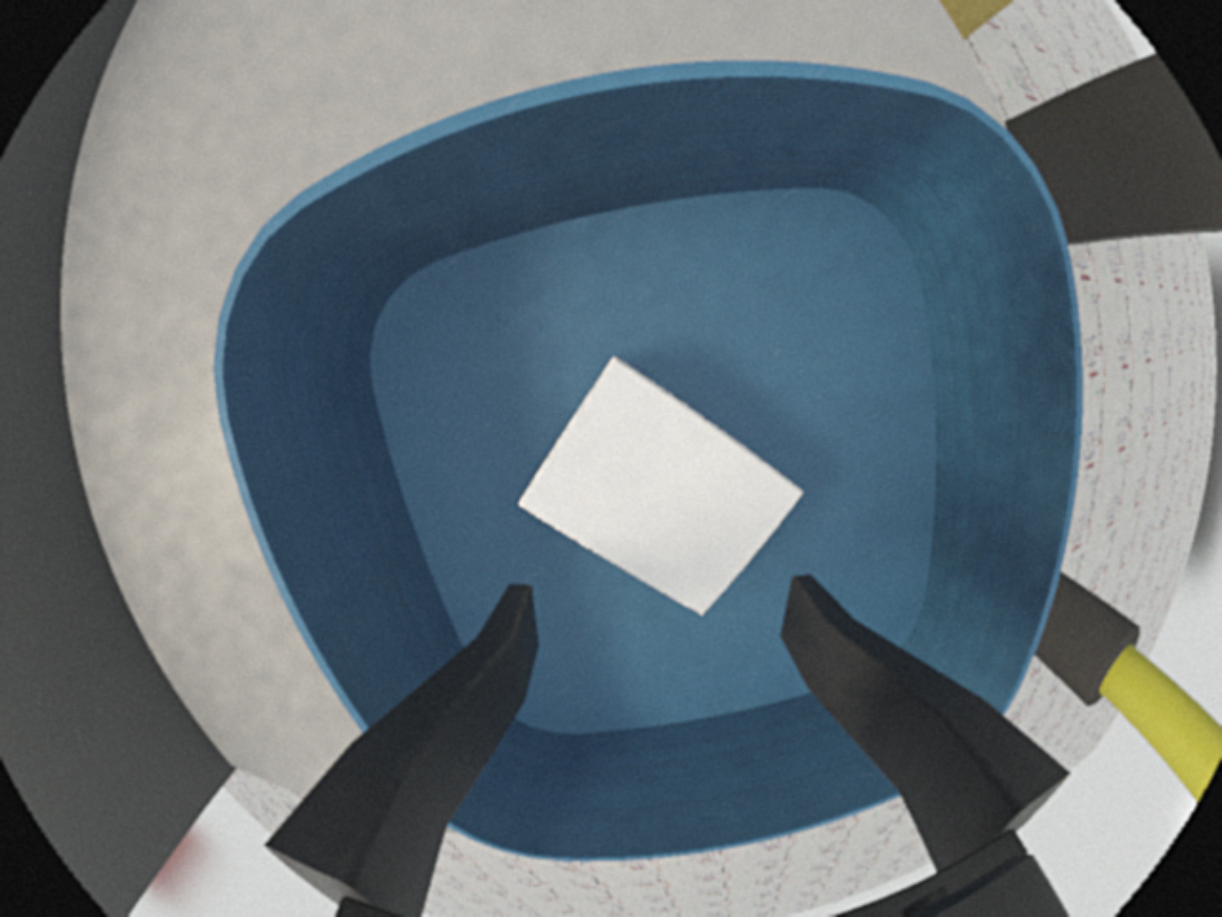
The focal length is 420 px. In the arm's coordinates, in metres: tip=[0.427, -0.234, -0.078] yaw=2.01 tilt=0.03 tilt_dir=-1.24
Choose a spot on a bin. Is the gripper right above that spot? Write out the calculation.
Bin: at (745, 302)
Where the gripper would land: (660, 582)
Error right in the picture ≈ 0.028 m
Error up in the picture ≈ 0.078 m
Picture right, in the arm's axes = (cos(yaw), sin(yaw)) = (cos(2.01), sin(2.01)) = (-0.425, 0.905)
Picture up, in the arm's axes = (-sin(yaw), cos(yaw)) = (-0.905, -0.425)
Move = error right × picture right + error up × picture up = 0.028 × (-0.425, 0.905) + 0.078 × (-0.905, -0.425) = (-0.082, -0.008) m
Target = tip + move = (0.427, -0.234) + (-0.082, -0.008) = (0.345, -0.242) m
Distance to move = √((-0.082)² + (-0.008)²) = 0.082 m
Lined up (within 0.02 m)? 0.082 ≥ 0.02, so no
